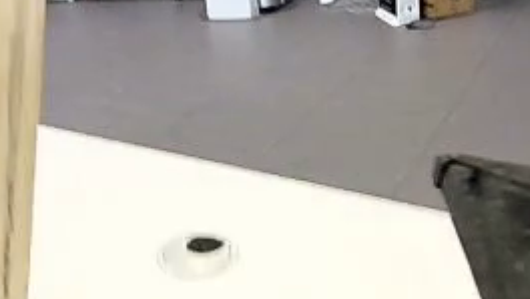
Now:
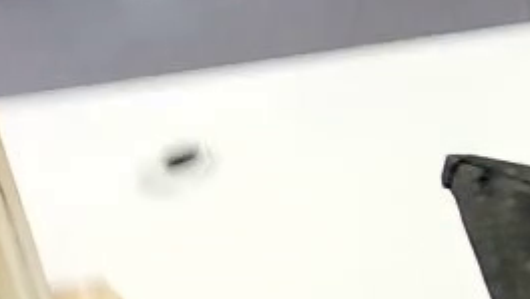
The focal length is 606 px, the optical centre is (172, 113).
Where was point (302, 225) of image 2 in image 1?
out of view
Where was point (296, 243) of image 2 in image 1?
out of view
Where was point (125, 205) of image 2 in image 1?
[140, 271]
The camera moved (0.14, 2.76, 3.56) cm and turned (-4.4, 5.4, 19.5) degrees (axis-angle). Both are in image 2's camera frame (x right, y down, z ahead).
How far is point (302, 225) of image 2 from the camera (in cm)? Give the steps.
Same point in image 1: out of view, so can't triangulate
Estimated depth ≈ 33.2 cm
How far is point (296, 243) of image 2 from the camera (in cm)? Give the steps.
Same point in image 1: out of view, so can't triangulate
Estimated depth ≈ 32.3 cm
